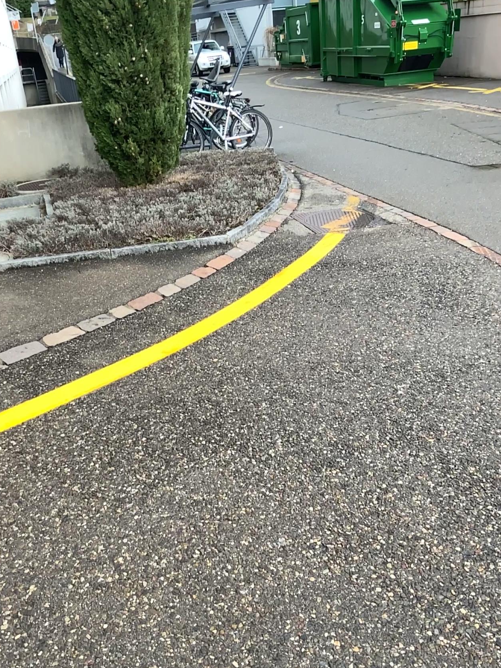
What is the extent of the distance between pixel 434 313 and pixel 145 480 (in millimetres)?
2081

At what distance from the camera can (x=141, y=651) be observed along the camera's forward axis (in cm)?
171

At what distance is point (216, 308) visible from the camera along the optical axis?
12.8 feet

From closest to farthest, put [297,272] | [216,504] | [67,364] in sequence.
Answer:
[216,504]
[67,364]
[297,272]

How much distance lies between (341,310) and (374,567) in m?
2.04

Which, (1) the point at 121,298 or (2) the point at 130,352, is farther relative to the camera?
(1) the point at 121,298

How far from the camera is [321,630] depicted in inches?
68.8

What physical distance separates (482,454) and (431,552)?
1.99 feet

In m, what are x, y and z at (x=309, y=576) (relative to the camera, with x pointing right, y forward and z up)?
(0.18, 1.92, -0.74)

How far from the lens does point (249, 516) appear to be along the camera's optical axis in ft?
7.17

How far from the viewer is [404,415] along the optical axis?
2.73 metres

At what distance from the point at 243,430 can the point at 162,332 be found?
1.13m

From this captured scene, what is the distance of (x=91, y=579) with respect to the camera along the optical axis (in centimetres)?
194

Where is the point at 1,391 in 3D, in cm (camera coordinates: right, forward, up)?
(-120, 306, -28)

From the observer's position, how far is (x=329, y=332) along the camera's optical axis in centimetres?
353

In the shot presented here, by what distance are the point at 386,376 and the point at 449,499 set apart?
3.00ft

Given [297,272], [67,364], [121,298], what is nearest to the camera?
[67,364]

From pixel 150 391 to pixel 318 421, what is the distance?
2.75 ft

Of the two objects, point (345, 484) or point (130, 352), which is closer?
point (345, 484)

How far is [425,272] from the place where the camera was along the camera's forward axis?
4.32 m

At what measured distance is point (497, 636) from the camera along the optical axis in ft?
5.60

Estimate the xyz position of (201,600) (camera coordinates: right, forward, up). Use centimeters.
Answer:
(-14, 186, -79)

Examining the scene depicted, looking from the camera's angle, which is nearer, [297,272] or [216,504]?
[216,504]
